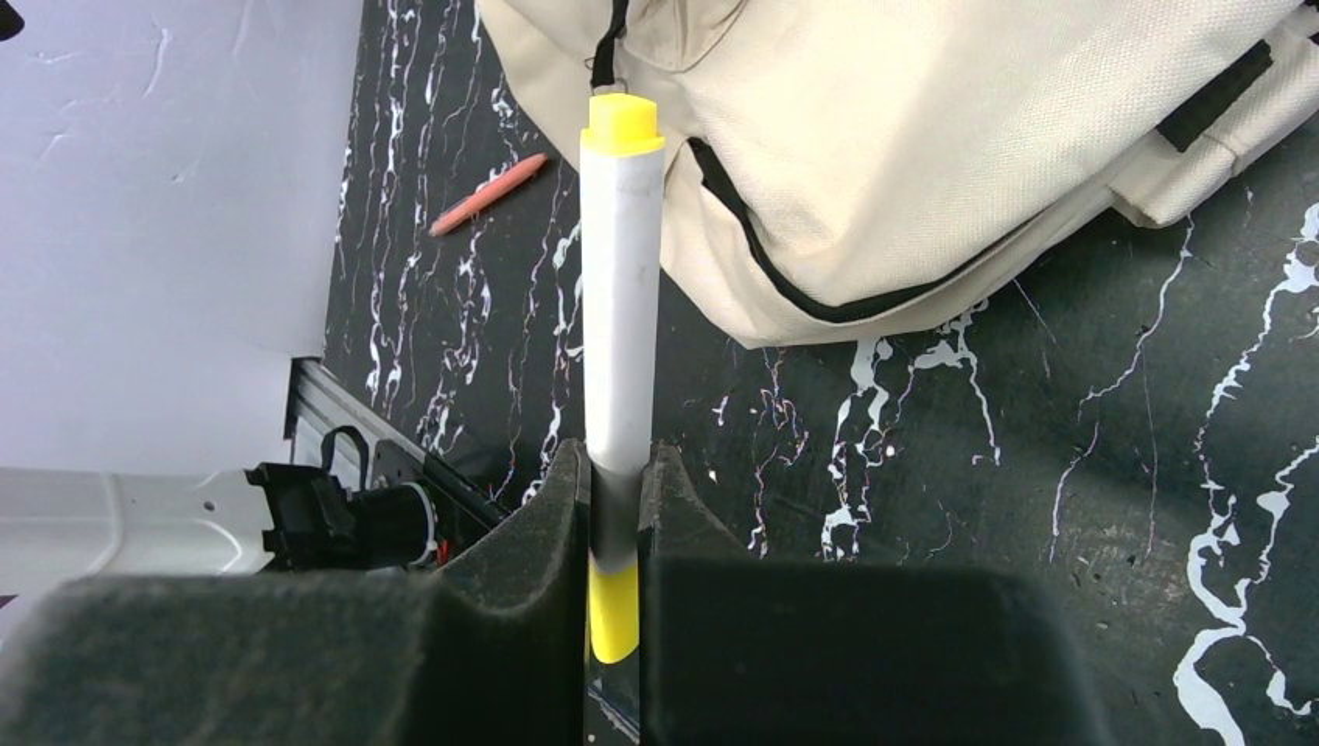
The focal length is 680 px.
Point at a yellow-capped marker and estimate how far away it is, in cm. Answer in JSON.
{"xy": [619, 135], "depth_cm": 9.6}
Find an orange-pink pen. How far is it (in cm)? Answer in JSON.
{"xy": [529, 163], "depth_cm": 44.2}
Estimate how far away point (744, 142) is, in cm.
25.6
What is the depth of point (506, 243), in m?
0.473
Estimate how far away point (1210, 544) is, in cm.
21.6
